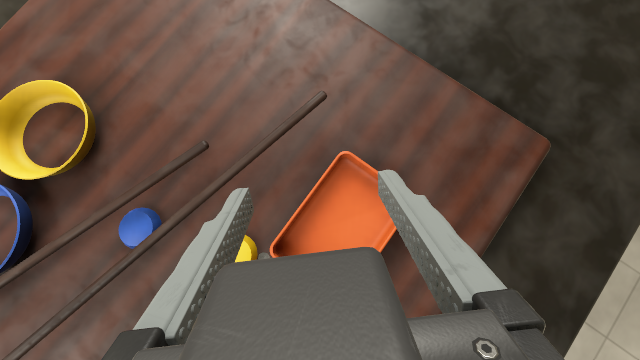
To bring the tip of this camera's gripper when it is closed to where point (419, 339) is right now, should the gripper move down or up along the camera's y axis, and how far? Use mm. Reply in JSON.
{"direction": "down", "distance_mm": 26}

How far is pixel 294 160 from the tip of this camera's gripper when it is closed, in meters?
0.128

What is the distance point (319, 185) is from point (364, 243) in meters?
0.076

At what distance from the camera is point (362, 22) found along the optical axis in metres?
0.315

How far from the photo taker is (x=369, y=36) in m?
0.311

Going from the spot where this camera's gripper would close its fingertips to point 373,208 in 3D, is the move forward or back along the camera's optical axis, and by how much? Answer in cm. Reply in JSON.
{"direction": "forward", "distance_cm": 11.0}

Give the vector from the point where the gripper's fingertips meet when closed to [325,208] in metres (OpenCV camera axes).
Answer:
(0.009, 0.023, 0.111)

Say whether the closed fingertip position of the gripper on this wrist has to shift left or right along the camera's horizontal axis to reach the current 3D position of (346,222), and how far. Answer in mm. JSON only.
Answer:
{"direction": "right", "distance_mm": 31}

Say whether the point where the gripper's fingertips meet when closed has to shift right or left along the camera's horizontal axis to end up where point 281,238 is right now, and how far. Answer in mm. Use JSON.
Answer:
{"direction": "left", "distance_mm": 36}

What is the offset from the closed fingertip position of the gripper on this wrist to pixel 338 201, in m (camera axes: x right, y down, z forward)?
(0.023, 0.016, 0.111)

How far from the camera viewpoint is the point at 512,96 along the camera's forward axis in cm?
32.4

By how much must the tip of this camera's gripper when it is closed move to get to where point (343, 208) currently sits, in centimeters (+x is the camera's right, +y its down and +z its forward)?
(2.8, 2.3, 11.0)

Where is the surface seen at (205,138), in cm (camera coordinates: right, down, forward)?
(-12.9, -4.7, 29.6)

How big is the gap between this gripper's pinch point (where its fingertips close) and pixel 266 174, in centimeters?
13.3

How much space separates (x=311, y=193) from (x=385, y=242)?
0.283 feet

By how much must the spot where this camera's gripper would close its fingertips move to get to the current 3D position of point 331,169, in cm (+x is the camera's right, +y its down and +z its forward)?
(1.5, -1.8, 10.6)

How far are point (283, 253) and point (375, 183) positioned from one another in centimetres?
12.1

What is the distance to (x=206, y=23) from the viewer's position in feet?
1.041

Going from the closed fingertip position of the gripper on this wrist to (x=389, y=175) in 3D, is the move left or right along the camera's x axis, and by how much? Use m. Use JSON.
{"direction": "right", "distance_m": 0.044}

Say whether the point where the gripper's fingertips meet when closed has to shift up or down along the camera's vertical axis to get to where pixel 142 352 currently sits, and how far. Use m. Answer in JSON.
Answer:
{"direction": "down", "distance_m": 0.032}
